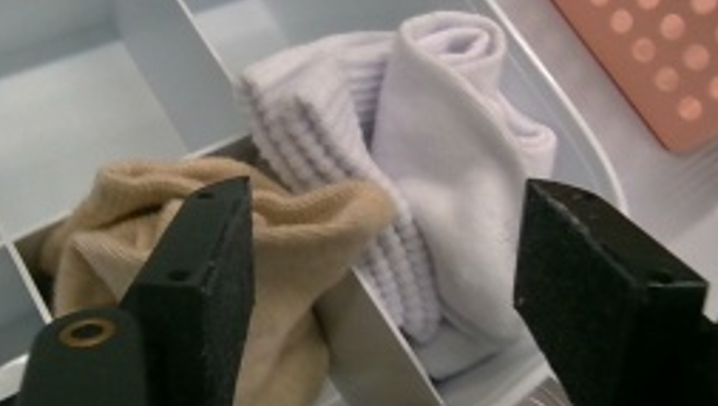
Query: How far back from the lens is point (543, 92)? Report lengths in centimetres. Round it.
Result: Approximately 15cm.
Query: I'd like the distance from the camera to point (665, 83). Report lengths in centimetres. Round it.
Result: Approximately 26cm.
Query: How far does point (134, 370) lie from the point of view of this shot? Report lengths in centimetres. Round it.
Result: Approximately 6cm.
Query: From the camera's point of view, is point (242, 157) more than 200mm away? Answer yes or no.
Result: No.
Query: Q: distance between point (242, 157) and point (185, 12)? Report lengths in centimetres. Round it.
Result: Approximately 4cm.
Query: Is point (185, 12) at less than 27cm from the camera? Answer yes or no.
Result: Yes.
